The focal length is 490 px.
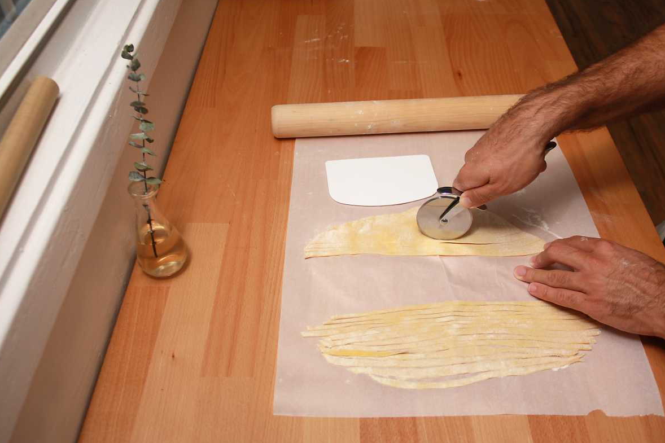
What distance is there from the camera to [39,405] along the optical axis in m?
0.60

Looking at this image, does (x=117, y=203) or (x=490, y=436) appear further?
(x=117, y=203)

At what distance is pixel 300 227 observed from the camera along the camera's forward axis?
86 cm

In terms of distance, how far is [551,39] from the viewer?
3.89ft

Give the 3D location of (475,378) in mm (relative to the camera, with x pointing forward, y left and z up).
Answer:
(696, -205, -225)

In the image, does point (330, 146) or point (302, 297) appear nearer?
point (302, 297)

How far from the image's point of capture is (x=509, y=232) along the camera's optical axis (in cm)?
87

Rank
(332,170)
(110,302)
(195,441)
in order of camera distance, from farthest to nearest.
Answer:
(332,170) > (110,302) > (195,441)

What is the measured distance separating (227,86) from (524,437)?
35.0 inches

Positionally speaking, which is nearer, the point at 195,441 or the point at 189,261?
the point at 195,441

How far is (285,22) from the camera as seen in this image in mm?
1240

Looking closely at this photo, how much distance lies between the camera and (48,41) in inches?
31.2

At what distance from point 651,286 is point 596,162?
327 millimetres

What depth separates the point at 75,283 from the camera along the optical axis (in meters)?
0.68

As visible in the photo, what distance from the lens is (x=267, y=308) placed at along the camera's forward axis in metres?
0.76

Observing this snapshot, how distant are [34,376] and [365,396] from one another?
0.42 meters

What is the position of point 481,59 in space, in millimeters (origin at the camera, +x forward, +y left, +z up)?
(1153, -353, 384)

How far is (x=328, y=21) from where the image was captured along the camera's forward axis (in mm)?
1245

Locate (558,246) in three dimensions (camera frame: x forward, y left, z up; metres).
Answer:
(0.78, -0.36, -0.04)

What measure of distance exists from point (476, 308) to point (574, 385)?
0.17 metres

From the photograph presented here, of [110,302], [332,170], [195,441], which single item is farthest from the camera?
[332,170]

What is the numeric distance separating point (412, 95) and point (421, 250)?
41 cm

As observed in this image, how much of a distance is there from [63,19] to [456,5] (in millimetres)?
943
